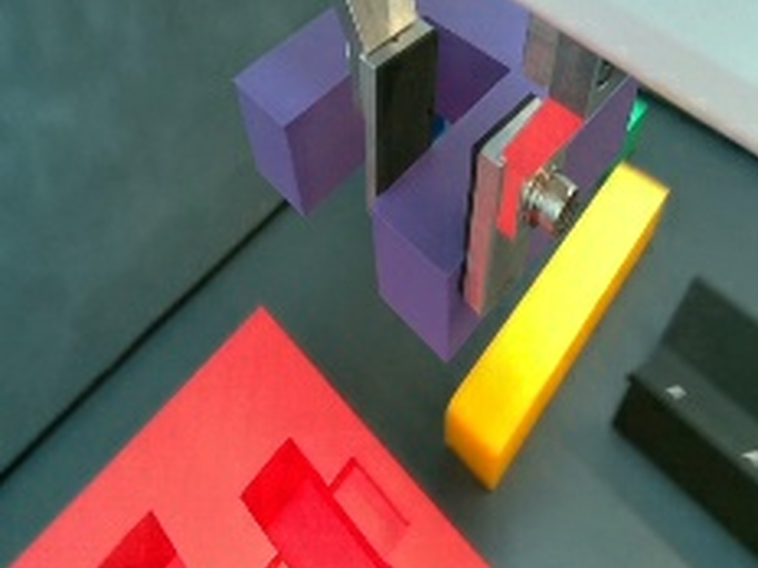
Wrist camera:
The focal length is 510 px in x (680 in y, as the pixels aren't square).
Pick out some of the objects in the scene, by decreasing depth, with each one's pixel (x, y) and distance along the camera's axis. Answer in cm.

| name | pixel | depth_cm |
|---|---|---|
| green block | [638, 112] | 40.1 |
| yellow rectangular block | [488, 419] | 28.9 |

